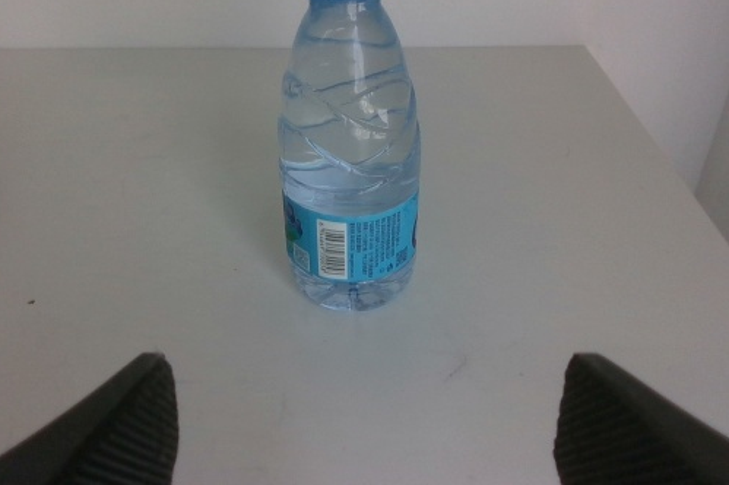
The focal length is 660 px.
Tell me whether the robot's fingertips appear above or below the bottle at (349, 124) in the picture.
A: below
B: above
A
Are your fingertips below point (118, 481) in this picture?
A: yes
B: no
B
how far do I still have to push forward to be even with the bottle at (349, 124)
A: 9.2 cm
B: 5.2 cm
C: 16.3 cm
C
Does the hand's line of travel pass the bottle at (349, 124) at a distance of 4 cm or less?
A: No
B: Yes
B
